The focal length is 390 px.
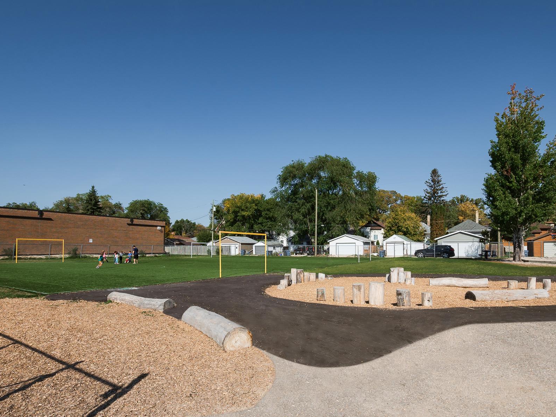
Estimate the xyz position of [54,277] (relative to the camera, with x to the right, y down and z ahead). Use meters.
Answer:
(-11.45, 3.56, 20.91)

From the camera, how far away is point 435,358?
710 centimetres

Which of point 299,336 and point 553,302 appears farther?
point 553,302

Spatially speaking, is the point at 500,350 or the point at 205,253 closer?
the point at 500,350

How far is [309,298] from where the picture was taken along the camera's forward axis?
44.5 ft

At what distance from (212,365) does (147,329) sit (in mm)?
2712

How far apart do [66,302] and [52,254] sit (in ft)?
133

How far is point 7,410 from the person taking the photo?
501 centimetres

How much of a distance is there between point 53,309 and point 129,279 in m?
9.86

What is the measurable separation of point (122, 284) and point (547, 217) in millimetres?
33536

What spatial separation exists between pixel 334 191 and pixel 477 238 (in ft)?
83.4

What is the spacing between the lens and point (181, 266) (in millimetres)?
31771

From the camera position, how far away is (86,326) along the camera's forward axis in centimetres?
889

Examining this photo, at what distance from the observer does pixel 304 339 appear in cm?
830

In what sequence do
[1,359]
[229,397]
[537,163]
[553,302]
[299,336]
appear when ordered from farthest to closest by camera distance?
1. [537,163]
2. [553,302]
3. [299,336]
4. [1,359]
5. [229,397]

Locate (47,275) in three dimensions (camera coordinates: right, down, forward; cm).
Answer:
(-1240, 364, 2192)

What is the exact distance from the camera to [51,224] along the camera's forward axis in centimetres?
4840

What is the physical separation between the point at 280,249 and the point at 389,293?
56084 millimetres

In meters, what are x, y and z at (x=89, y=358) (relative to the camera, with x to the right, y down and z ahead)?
(-3.21, 2.55, 6.90)

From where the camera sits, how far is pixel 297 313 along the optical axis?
10688mm

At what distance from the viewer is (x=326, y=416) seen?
505 centimetres

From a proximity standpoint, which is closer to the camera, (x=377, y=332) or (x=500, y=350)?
(x=500, y=350)

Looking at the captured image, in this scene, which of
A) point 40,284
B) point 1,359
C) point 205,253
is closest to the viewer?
point 1,359
